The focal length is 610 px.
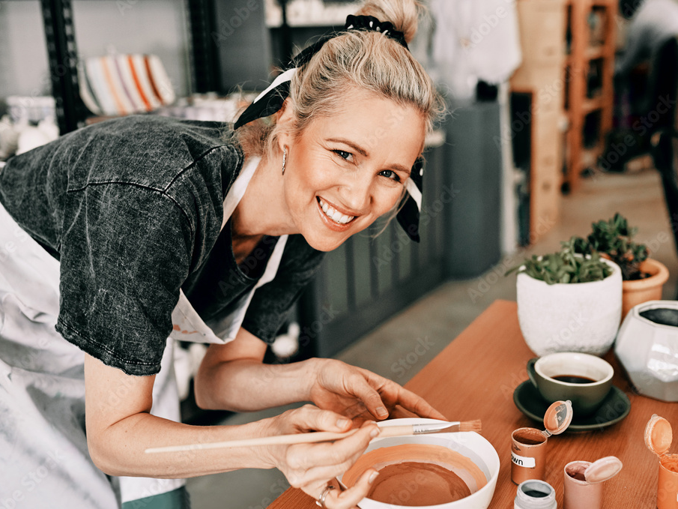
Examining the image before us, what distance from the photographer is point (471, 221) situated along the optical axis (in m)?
3.64

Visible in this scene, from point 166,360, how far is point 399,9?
2.66 feet

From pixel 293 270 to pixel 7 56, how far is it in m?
1.58

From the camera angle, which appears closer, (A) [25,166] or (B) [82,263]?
(B) [82,263]

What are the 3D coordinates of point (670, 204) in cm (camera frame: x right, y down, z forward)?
(116, -18, 217)

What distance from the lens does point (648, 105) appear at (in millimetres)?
5678

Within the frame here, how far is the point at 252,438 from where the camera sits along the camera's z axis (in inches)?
31.5

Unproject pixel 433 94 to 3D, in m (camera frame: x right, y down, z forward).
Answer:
(0.15, -0.26, 1.01)

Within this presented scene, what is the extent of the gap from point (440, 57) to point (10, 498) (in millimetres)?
3290

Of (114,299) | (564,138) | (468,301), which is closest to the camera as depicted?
(114,299)

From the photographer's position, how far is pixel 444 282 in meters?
3.69

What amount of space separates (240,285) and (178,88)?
198cm

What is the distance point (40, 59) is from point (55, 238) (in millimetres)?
1558

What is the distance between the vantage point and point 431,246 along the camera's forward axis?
3.53 metres

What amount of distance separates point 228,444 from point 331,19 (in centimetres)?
273

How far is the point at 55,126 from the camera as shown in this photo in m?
1.91

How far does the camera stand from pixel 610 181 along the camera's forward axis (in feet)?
19.2

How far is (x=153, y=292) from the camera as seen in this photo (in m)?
0.82

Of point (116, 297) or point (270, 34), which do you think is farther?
point (270, 34)

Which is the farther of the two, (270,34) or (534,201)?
(534,201)

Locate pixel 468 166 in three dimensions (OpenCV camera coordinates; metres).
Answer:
(0.75, -0.51, 3.57)

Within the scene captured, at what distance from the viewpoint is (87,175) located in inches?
35.3

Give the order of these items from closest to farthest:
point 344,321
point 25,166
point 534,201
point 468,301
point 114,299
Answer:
1. point 114,299
2. point 25,166
3. point 344,321
4. point 468,301
5. point 534,201
